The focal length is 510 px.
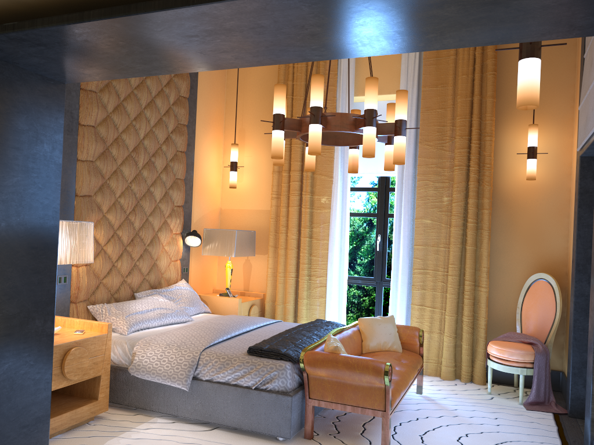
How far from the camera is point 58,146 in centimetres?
256

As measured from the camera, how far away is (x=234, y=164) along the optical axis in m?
6.13

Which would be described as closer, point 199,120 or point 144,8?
point 144,8

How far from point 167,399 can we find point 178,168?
8.40 ft

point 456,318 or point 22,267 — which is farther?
point 456,318

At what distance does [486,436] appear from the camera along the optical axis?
3710 millimetres

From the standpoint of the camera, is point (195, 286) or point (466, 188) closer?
point (466, 188)

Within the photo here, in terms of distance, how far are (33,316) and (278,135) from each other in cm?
199

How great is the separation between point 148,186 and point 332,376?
107 inches

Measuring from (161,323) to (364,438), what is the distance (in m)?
1.99

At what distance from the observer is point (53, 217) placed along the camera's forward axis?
2.55m

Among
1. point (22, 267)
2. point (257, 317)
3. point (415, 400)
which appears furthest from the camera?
point (257, 317)

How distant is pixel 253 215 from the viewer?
20.6 ft

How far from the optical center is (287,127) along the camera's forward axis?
12.3 ft

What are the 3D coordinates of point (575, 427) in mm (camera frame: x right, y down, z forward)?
(2178, 1518, 4018)

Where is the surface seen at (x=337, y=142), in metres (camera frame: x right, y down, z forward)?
(0.33, -0.74, 4.19)

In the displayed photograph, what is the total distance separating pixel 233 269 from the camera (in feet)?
20.9

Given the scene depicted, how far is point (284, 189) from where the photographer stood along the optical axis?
589 cm

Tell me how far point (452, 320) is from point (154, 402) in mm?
2976

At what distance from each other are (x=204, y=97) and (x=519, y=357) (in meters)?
4.32

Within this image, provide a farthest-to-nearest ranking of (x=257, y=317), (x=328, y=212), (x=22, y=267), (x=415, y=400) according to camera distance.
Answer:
1. (x=328, y=212)
2. (x=257, y=317)
3. (x=415, y=400)
4. (x=22, y=267)

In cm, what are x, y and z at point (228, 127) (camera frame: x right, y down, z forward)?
(-86, -133, 644)

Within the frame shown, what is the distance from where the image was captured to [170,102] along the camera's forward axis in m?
5.31
